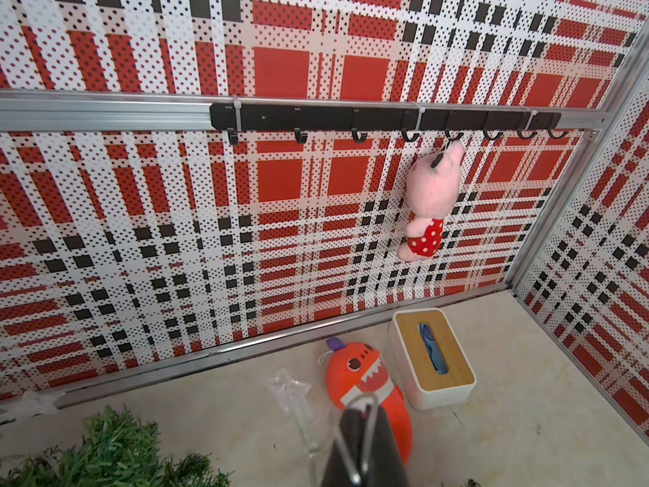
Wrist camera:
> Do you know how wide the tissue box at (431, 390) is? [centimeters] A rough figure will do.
14 centimeters.
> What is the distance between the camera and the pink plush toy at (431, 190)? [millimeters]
517 millimeters.
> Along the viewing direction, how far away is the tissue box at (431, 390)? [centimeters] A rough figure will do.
59 centimeters.
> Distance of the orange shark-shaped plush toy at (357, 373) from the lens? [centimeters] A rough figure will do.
56 centimeters.
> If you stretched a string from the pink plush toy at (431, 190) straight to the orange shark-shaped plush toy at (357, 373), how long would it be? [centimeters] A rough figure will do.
31 centimeters.
